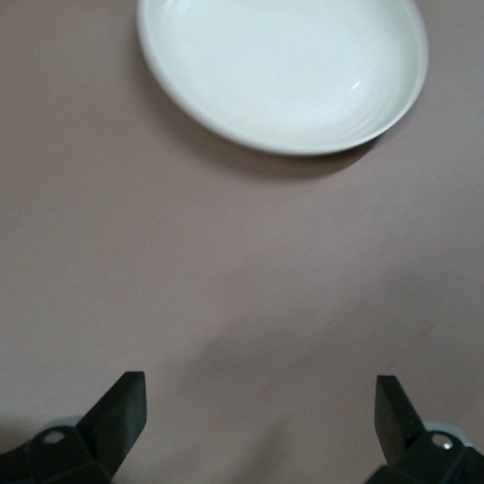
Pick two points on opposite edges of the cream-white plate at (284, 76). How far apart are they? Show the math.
Actual span ≈ 18.7 cm
Opposite edges: (156, 77), (425, 77)
Span in the image = 425 − 156 = 269 px
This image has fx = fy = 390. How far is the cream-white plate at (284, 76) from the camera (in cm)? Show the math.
Distance from the camera = focal length × actual span / span in the image = 390 × 18.7 / 269 = 27.1 cm
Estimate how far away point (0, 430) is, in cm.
19.6
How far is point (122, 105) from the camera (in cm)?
25.8
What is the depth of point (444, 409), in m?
0.243
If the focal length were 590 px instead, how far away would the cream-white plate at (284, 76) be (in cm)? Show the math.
Distance from the camera = focal length × actual span / span in the image = 590 × 18.7 / 269 = 41.0 cm
